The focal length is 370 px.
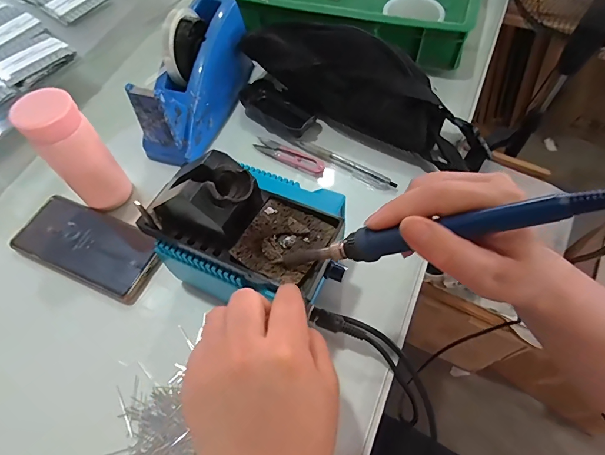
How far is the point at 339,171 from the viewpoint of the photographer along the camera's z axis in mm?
459

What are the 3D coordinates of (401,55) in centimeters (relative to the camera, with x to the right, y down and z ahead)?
(11.1, -19.4, 41.3)

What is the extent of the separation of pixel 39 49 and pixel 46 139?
0.22 meters

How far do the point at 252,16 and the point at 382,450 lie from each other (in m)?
0.62

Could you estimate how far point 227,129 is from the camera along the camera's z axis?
1.625ft

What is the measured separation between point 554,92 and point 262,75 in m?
1.04

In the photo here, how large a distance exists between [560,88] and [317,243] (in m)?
1.19

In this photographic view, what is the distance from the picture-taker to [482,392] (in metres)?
0.99

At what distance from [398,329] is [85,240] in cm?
34.4

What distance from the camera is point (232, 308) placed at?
0.700ft

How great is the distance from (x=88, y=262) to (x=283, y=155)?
9.88 inches

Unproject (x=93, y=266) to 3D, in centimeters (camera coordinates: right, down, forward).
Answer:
(-21.8, 4.0, 38.3)

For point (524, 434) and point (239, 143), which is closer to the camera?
point (239, 143)

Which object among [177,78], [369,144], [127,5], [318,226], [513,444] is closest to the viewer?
[318,226]

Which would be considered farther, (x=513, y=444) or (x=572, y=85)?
(x=572, y=85)

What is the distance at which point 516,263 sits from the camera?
201 mm

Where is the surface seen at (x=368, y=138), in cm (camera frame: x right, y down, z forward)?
(8.5, -11.5, 47.7)

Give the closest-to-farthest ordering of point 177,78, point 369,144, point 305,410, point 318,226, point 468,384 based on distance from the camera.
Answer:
point 305,410 < point 318,226 < point 177,78 < point 369,144 < point 468,384

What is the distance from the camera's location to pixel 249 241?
0.29m

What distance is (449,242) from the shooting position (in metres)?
0.19

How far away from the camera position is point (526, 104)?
48.82 inches

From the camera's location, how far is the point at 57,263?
385 millimetres

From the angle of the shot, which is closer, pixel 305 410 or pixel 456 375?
pixel 305 410
